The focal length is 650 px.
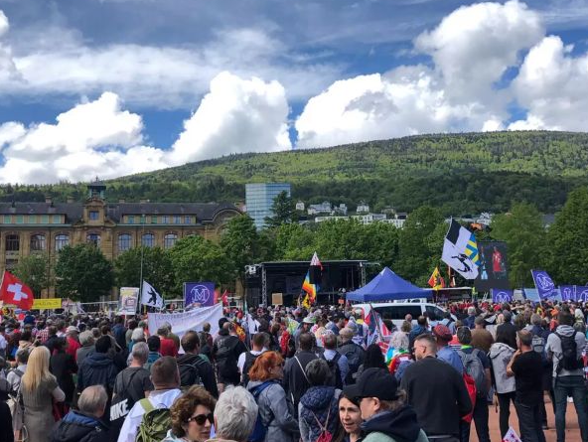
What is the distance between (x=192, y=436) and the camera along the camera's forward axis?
14.5ft

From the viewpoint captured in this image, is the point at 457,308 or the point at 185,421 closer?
the point at 185,421

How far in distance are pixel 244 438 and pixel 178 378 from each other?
255cm

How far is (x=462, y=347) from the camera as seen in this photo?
29.9 ft

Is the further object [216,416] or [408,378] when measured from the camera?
[408,378]

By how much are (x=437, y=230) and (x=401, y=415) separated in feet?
222

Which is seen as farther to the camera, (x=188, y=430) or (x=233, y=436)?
(x=188, y=430)

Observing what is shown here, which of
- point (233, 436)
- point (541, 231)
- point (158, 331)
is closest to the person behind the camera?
point (233, 436)

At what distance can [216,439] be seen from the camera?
3617 mm

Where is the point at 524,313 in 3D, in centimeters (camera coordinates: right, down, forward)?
(468, 187, 1311)

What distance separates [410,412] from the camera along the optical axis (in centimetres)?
365

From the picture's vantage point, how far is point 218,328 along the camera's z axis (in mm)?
15988

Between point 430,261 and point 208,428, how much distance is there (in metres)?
66.1

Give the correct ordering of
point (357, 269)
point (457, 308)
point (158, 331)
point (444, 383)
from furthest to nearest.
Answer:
point (357, 269) → point (457, 308) → point (158, 331) → point (444, 383)

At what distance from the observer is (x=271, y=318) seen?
27.2 metres

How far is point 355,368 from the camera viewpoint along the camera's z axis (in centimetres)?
950

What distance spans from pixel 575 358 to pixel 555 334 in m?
0.55

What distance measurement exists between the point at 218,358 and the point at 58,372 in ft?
9.85

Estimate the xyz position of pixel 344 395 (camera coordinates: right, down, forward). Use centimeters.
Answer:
(33, 114, 430)

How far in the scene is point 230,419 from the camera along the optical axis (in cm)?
359

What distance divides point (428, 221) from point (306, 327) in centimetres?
5885

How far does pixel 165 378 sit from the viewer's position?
5962mm

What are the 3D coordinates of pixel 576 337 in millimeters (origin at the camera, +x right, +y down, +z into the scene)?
(4526, 1862, 10347)
